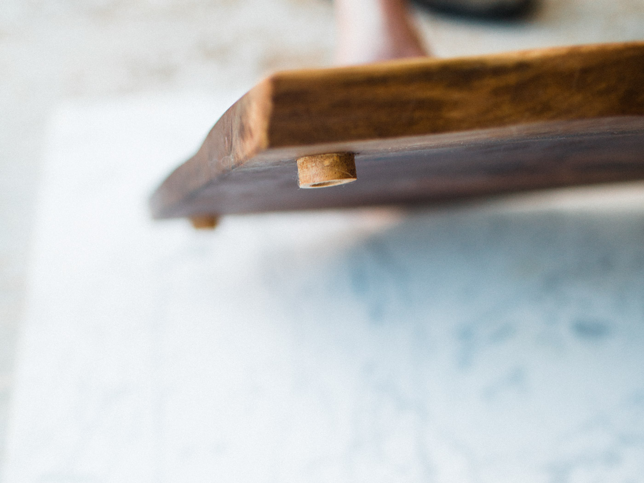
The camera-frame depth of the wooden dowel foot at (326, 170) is 0.221 meters.
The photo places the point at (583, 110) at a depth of 0.207 meters.
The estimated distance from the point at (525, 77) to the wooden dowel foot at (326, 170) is 0.067 meters.
